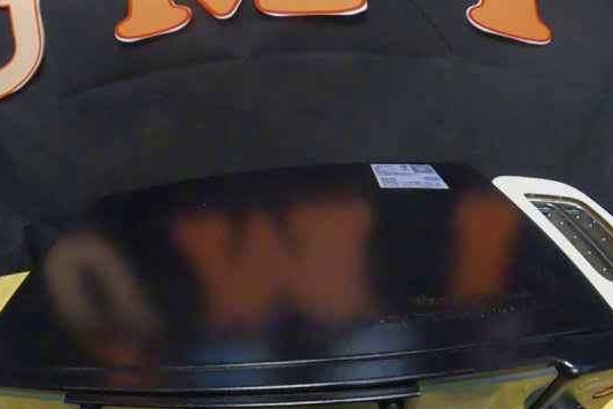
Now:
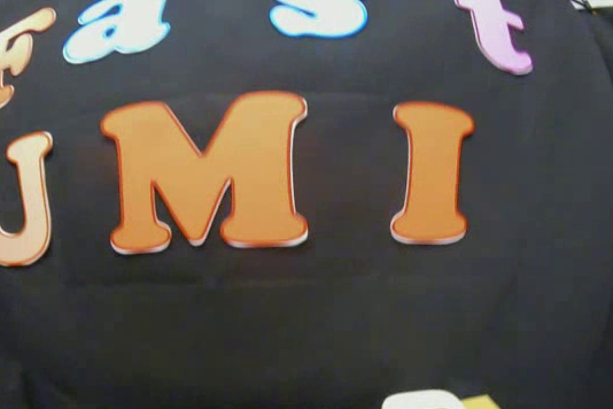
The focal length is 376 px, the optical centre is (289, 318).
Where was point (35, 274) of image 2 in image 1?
[26, 98]
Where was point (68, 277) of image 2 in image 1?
[63, 88]
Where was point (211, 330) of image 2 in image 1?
[246, 120]
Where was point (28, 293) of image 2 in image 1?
[20, 123]
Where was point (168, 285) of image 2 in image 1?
[188, 67]
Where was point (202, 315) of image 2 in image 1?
[233, 102]
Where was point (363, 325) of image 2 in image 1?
[441, 119]
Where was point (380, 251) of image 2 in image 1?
[456, 36]
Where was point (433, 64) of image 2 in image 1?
out of view
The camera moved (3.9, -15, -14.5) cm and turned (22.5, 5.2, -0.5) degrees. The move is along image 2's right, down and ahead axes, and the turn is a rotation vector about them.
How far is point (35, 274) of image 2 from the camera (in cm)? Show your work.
Match in image 1: (26, 98)
Lens distortion: too large to triangulate
Depth ≈ 64.7 cm
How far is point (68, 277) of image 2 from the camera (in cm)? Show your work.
Match in image 1: (63, 88)
Lens distortion: too large to triangulate
Depth ≈ 65.2 cm
